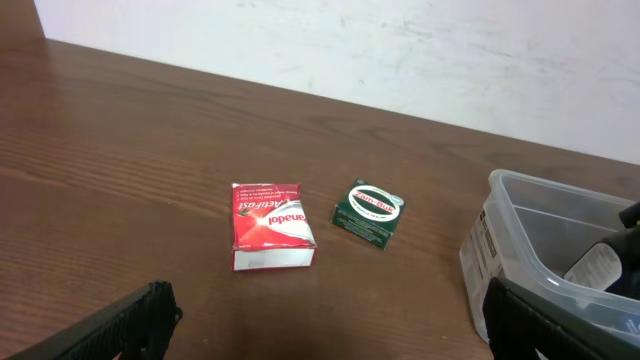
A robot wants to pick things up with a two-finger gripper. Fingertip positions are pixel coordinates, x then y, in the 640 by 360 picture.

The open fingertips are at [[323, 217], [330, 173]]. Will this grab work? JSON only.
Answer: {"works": false, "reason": "slips"}

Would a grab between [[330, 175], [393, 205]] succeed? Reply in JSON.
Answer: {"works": false, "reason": "finger_hits_object"}

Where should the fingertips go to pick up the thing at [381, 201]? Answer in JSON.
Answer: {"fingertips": [[334, 200], [404, 234]]}

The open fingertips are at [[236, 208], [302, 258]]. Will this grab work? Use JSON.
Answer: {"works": false, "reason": "too_narrow"}

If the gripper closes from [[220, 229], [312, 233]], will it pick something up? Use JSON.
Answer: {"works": true}

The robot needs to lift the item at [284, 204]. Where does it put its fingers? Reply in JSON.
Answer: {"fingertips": [[221, 209], [306, 213]]}

